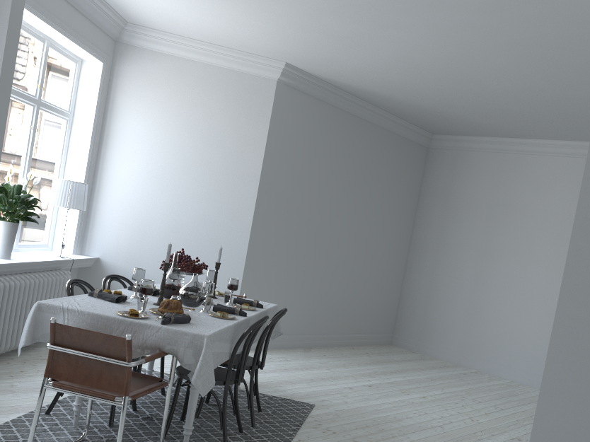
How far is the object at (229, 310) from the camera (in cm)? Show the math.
Opposite edges: (212, 307), (246, 313)
True size: about 25.5 cm
Size in pixels = sqrt((246 - 212)^2 + (313 - 307)^2) = 35 px
Focal length: about 630 px
Depth = focal length * true size / size in pixels = 630 * 25.5 / 35 = 459.0 cm
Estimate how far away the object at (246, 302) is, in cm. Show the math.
Opposite edges: (233, 299), (263, 305)
True size: about 24.8 cm
Size in pixels = sqrt((263 - 233)^2 + (305 - 299)^2) = 31 px
Depth = focal length * true size / size in pixels = 630 * 24.8 / 31 = 504.0 cm
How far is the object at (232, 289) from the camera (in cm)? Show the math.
Opposite edges: (233, 277), (231, 304)
True size: about 21.3 cm
Size in pixels = sqrt((233 - 231)^2 + (304 - 277)^2) = 27 px
Depth = focal length * true size / size in pixels = 630 * 21.3 / 27 = 497.0 cm
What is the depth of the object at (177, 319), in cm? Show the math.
Opposite edges: (161, 318), (190, 318)
True size: about 17.6 cm
Size in pixels = 190 - 161 = 29 px
Depth = focal length * true size / size in pixels = 630 * 17.6 / 29 = 382.3 cm
